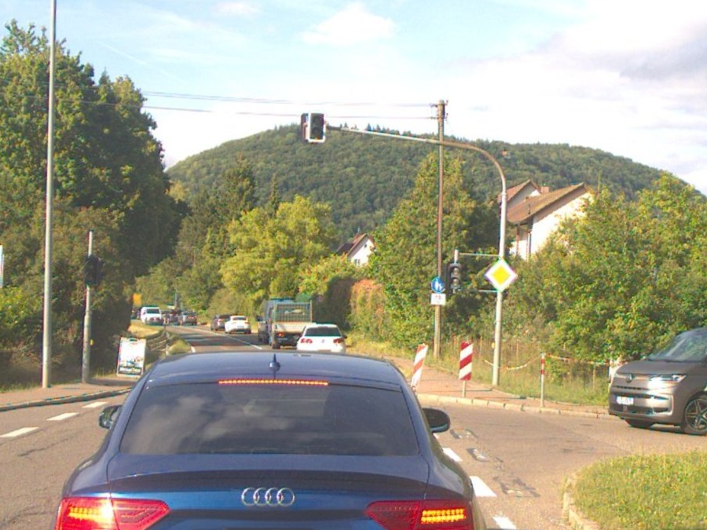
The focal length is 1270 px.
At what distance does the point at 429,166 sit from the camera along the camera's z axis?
54905 mm

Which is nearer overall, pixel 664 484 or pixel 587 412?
pixel 664 484

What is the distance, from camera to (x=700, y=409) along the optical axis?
2130 cm

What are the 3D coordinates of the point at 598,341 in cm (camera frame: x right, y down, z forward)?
(572, 172, 2946)

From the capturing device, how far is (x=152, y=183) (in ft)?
235

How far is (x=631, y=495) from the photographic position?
1058cm

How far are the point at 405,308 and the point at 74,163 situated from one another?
21204 millimetres

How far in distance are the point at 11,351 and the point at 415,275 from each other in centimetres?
2263

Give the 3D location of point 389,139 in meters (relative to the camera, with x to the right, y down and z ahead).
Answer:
(0.88, -2.95, 31.39)

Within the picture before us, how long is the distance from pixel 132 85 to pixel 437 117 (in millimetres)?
26583

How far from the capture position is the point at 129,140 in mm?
72073

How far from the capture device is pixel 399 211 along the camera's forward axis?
57.3 metres

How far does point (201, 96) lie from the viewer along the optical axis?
48437 mm

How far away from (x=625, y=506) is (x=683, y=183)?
64.1ft

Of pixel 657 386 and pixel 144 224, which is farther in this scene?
pixel 144 224

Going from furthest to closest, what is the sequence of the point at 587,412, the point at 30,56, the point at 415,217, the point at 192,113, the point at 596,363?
the point at 30,56, the point at 415,217, the point at 192,113, the point at 596,363, the point at 587,412

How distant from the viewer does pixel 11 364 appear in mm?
34122

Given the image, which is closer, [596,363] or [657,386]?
[657,386]

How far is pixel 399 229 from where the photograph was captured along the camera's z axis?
177 feet

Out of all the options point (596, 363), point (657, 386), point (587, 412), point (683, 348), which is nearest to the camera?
point (657, 386)

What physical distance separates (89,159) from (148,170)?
3840mm

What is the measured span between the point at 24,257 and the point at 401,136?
21262 millimetres

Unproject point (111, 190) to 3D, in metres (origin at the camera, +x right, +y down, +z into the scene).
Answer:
(-13.06, -3.84, 69.31)
